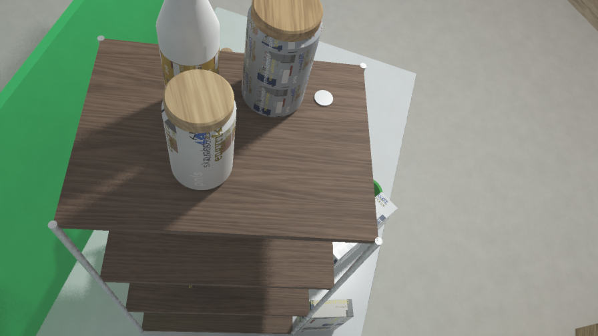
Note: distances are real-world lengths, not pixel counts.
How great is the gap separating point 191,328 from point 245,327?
0.402 ft

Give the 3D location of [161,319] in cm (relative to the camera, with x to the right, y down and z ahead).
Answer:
(-31.6, 34.8, 107.9)

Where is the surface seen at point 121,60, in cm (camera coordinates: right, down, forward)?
(-22.3, -13.5, 58.8)

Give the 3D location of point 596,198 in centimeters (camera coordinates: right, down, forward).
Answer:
(142.3, 14.5, 223.7)

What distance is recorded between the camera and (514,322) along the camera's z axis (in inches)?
74.13

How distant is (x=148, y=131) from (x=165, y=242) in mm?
230

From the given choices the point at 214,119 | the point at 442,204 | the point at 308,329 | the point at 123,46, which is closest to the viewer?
the point at 214,119

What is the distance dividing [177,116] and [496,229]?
1954 mm

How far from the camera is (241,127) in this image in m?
0.57

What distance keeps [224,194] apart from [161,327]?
0.68 m

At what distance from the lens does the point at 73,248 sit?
53.8 cm

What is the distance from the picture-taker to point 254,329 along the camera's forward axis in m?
1.10

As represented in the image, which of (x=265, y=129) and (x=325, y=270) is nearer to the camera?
(x=265, y=129)

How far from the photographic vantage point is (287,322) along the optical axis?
112.0 centimetres

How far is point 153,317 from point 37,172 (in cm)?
42.9

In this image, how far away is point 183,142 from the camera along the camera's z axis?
1.413ft

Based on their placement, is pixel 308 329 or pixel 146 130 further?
pixel 308 329

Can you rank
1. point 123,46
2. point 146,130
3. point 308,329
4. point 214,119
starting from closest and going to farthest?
point 214,119 → point 146,130 → point 123,46 → point 308,329

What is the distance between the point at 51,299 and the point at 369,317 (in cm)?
110.0

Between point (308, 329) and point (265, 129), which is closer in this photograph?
point (265, 129)

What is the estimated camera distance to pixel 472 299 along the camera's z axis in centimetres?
190.0

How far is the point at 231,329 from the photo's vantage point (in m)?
1.09

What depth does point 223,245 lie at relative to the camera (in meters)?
0.73
